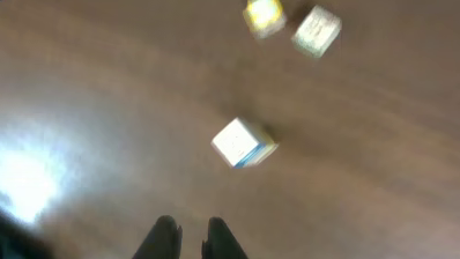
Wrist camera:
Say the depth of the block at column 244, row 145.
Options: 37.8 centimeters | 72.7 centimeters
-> 37.8 centimeters
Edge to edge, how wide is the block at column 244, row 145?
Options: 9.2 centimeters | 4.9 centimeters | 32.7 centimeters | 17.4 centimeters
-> 4.9 centimeters
